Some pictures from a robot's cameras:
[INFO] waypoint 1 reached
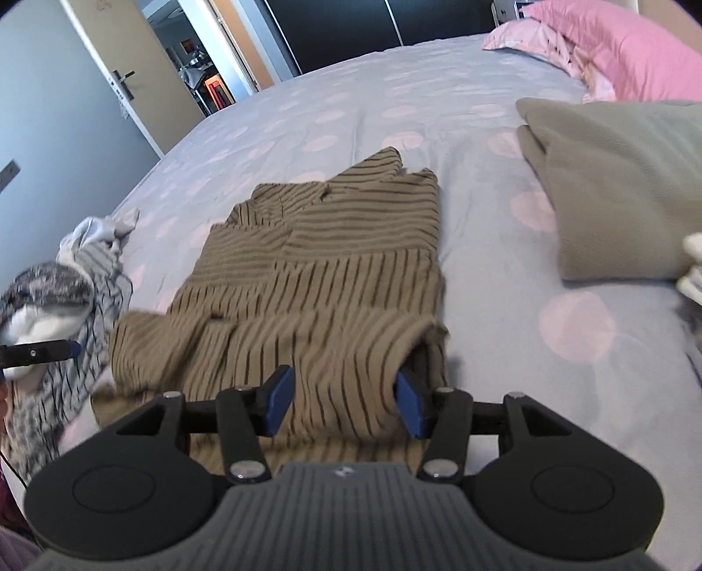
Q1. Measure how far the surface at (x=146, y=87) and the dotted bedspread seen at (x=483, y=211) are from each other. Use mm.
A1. around 2334 mm

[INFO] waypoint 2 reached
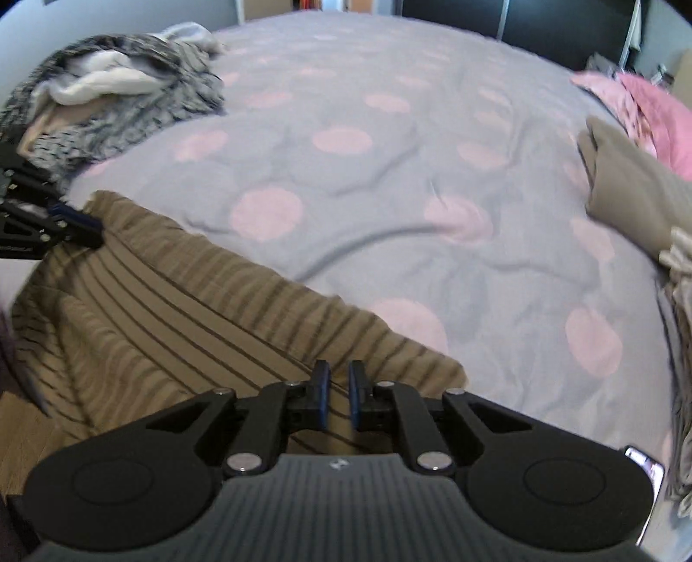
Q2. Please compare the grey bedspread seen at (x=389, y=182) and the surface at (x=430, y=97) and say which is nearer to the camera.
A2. the grey bedspread seen at (x=389, y=182)

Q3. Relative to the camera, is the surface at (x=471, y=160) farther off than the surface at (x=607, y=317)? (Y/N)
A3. Y

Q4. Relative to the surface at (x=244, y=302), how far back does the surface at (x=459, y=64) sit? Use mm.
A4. around 429 mm

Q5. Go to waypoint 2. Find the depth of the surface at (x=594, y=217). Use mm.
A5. around 299 mm

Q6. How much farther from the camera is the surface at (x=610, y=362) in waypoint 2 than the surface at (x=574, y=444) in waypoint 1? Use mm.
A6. 141 mm

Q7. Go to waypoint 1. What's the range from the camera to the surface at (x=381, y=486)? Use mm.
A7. around 51 mm

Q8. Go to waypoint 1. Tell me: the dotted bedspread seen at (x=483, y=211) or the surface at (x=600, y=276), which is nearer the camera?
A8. the surface at (x=600, y=276)

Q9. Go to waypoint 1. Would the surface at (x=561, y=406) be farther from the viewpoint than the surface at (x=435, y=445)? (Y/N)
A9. Y

